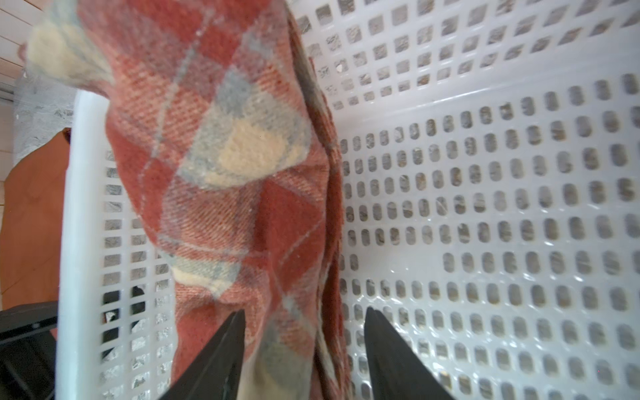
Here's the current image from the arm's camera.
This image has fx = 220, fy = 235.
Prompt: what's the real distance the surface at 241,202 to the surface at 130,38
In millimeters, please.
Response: 58 mm

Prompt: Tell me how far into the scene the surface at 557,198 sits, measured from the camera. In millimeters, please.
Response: 117 mm

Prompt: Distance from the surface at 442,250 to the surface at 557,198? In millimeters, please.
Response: 60 mm

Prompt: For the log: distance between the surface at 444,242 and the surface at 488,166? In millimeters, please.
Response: 48 mm

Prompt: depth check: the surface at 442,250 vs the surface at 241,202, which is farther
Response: the surface at 442,250

